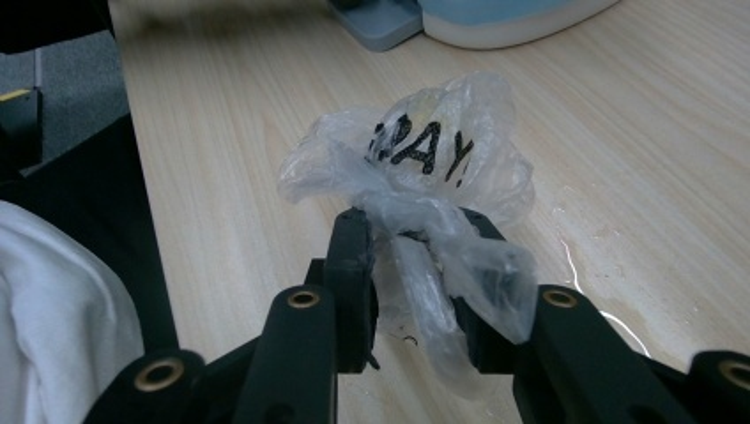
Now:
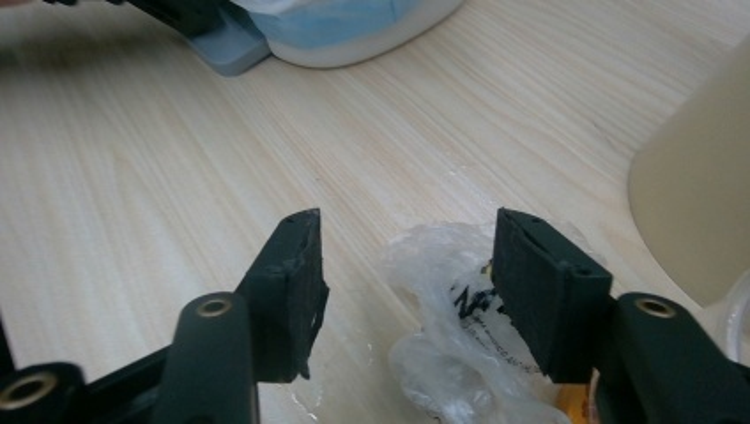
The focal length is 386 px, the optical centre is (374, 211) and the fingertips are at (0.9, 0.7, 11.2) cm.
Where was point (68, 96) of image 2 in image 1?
[226, 62]
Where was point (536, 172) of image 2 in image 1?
[741, 186]
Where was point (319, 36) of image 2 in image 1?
[480, 12]
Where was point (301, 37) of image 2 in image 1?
[463, 13]
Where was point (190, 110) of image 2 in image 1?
[337, 82]
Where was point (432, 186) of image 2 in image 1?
[602, 187]
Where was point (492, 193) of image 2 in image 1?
[680, 204]
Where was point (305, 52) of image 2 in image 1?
[463, 29]
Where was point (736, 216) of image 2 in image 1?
out of view
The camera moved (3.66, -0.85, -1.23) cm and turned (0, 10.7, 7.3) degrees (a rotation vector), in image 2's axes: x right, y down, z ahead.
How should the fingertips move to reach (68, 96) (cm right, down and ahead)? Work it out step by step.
Same point in image 1: (226, 62)
Lens distortion: small
Without the rotation = (226, 62) rotated by (0, -10.7, -7.3) degrees = (115, 74)
Shift in x = 115 - 68 = 47 px
Pixels from centre = 115 - 374 = -259 px
Depth = (focal length × move right - pixels from centre × move ahead) / shift = (386 × 3.66 - (-259) × (-1.23)) / 47 = (1412.76 - 318.57) / 47 = 1094.19 / 47 = 23.3 cm
Right of the camera ≈ -18.7 cm
Down from the camera ≈ -7.0 cm
Offset = (right, down, depth) - fingertips = (-18.7, -7.0, 23.3) - (0.9, 0.7, 11.2) = (-19.6, -7.7, 12.1) cm
Would the fingertips close on that exact spot? no
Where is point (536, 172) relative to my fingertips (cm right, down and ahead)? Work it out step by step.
Same point in image 1: (741, 186)
Lens distortion: small
Without the rotation = (741, 186) rotated by (0, -10.7, -7.3) degrees = (618, 153)
Shift in x = 618 - 536 = 82 px
Pixels from centre = 618 - 374 = 244 px
Depth = (focal length × move right - pixels from centre × move ahead) / shift = (386 × 3.66 - 244 × (-1.23)) / 82 = (1412.76 - (-300.12)) / 82 = 1712.88 / 82 = 20.9 cm
Right of the camera = (x - centre x) × depth / focal length = (536 - 374) × 20.9 / 386 = 8.8 cm
Down from the camera = (y - centre y) × depth / focal length = (172 - 211) × 20.9 / 386 = -2.1 cm
Offset = (right, down, depth) - fingertips = (8.8, -2.1, 20.9) - (0.9, 0.7, 11.2) = (7.9, -2.8, 9.7) cm
Would the fingertips close on that exact spot? no
